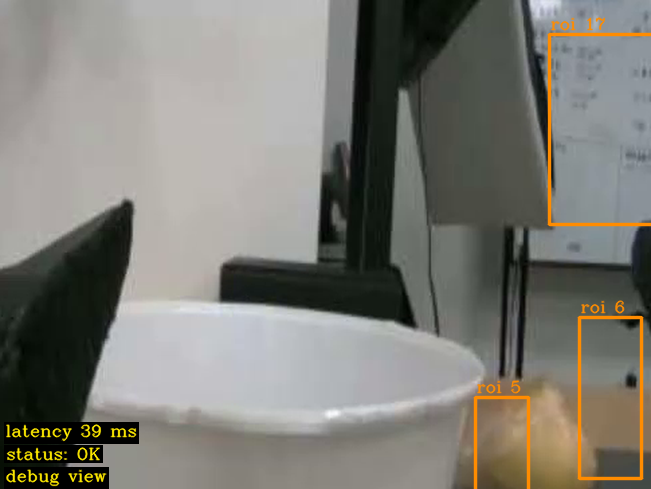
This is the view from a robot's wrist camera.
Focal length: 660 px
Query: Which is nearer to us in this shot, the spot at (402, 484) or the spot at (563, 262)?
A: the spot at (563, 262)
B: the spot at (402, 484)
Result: B
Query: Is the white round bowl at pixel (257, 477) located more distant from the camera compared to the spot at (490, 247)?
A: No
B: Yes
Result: A
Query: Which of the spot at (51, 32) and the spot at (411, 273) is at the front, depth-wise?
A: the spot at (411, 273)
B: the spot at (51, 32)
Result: B
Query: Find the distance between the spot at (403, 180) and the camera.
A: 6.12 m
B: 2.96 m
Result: B
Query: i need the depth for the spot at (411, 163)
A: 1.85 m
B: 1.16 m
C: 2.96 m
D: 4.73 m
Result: C
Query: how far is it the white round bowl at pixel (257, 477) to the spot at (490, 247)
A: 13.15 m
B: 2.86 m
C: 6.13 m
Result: B
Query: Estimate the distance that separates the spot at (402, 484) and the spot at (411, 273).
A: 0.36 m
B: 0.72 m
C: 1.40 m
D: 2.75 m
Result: D
